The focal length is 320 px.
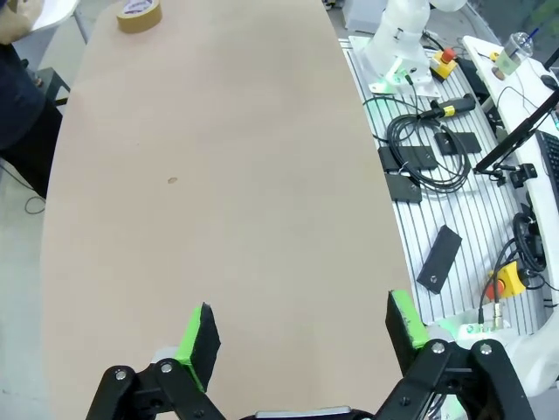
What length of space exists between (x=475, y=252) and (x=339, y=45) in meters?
0.580

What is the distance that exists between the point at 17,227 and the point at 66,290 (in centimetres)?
133.9

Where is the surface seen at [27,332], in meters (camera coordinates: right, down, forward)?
(-1.193, 0.564, 1.089)

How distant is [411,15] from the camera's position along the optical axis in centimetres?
59.6

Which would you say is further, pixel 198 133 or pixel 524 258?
pixel 524 258

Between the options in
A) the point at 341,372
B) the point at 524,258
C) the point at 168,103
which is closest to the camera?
the point at 341,372

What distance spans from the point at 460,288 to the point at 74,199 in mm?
796

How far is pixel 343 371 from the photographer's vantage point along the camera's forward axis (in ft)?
1.343

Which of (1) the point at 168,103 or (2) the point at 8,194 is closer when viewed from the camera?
(1) the point at 168,103

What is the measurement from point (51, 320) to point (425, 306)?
698 mm

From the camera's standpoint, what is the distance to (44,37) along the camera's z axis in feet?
5.777

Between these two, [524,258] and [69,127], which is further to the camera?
[524,258]

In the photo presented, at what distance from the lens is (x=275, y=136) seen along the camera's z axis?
0.529m

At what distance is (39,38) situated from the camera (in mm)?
1750

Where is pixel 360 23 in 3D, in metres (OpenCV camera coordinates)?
(0.580, -1.334, 1.887)

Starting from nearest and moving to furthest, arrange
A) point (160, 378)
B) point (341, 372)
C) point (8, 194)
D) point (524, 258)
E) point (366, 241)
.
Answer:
1. point (160, 378)
2. point (341, 372)
3. point (366, 241)
4. point (524, 258)
5. point (8, 194)

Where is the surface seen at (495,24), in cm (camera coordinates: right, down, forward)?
(227.3, -196.4, 229.0)

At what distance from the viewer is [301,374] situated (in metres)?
0.403

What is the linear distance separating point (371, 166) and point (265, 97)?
0.229 meters

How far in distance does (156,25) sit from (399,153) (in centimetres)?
64.9

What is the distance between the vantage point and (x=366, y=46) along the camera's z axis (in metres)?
0.790

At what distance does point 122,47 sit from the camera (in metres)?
0.582

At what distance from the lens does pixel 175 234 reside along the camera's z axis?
17.85 inches
